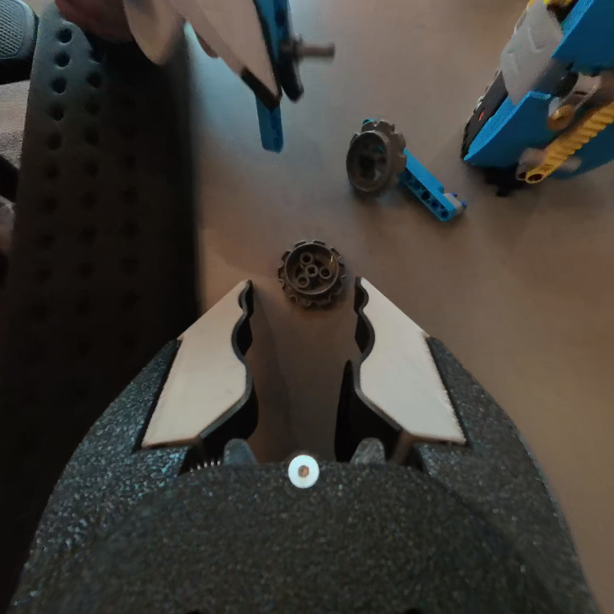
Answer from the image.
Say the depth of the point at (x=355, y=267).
6.3 inches
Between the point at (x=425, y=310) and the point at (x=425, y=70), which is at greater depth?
the point at (x=425, y=70)
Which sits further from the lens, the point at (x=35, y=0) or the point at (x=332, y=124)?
the point at (x=35, y=0)
